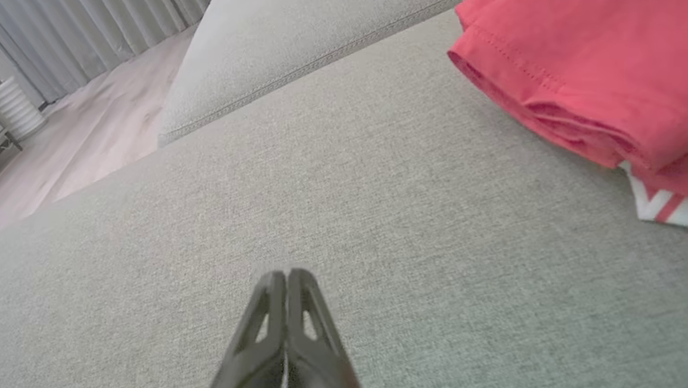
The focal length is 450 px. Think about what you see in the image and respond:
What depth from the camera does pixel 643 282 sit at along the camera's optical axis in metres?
0.156

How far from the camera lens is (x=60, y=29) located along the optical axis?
339.0 cm

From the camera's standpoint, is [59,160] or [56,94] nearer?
[59,160]

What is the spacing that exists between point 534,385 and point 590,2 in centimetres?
16.4

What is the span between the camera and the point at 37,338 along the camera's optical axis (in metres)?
0.239

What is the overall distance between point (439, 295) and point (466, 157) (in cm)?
8.1

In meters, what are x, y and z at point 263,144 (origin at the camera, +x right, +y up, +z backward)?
(-0.059, 0.036, -0.323)

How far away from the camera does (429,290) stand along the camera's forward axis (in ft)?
0.585

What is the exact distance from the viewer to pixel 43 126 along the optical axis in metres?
2.987

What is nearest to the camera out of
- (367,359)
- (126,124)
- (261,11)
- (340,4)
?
(367,359)

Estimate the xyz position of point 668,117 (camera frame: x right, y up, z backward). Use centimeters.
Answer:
(10.1, 2.3, -15.6)

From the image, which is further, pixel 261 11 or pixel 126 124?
pixel 126 124

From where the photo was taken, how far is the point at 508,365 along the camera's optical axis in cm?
14.9

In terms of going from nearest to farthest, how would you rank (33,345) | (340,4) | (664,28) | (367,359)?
1. (367,359)
2. (664,28)
3. (33,345)
4. (340,4)

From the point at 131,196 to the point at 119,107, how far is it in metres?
2.352

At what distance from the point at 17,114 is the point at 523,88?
3.566 meters

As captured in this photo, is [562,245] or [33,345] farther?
[33,345]

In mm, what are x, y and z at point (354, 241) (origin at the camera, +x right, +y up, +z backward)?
(5, -22, -211)

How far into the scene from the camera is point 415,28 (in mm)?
418

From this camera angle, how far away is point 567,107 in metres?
0.187

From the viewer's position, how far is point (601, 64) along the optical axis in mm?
197

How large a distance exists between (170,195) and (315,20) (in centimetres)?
40.9

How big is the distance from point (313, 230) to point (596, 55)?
141 millimetres
